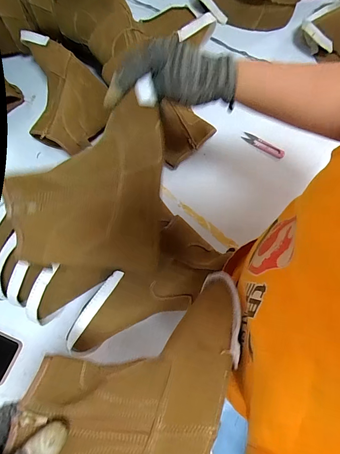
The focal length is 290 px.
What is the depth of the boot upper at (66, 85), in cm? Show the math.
Endpoints: (61, 43), (71, 155)
Actual span ≈ 23.0 cm
Apparent span = √((71 - 61)² + (155 - 43)²) = 112 px
Distance = focal length · actual span / apparent span = 290 · 23.0 / 112 = 59.6 cm
